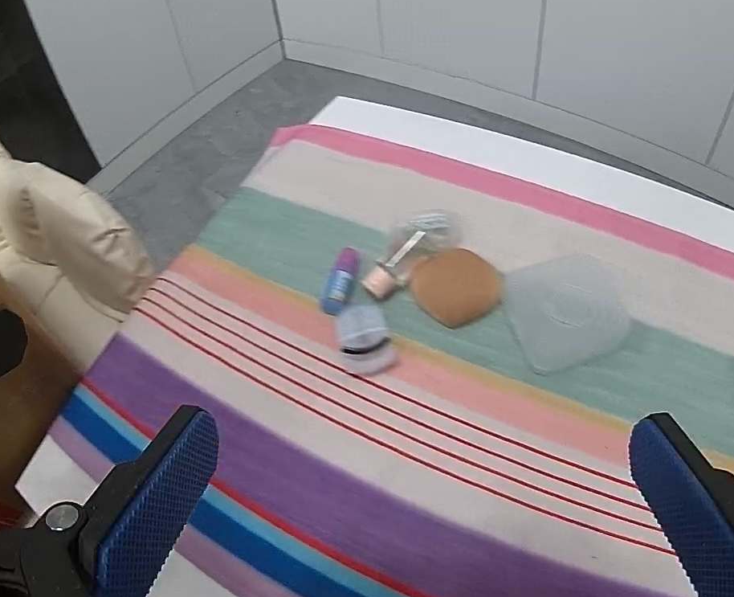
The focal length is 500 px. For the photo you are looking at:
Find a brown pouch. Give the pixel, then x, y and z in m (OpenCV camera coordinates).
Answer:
(457,285), at (0.067, -0.009, 0.361)

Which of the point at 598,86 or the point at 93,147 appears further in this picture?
the point at 93,147

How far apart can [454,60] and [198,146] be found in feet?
2.460

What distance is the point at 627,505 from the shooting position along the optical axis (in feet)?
0.868

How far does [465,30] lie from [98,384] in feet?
3.710

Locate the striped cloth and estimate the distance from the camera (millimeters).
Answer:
(339,513), 293 millimeters

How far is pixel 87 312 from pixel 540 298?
44.5cm

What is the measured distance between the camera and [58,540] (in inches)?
2.52

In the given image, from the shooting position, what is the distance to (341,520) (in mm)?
289

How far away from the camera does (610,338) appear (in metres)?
0.313

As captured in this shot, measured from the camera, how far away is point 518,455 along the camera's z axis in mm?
298

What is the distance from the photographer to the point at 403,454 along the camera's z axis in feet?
1.017

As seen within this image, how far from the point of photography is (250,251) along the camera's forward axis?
42.6 cm

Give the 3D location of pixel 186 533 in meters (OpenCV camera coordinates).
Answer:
(-0.124, 0.158, 0.292)

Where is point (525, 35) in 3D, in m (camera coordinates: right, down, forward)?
(0.360, -0.614, 0.995)

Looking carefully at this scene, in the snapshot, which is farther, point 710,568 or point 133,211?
point 133,211

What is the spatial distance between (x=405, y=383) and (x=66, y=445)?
0.914 ft

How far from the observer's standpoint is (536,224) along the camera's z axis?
40.6 centimetres

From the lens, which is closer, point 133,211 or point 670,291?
point 670,291
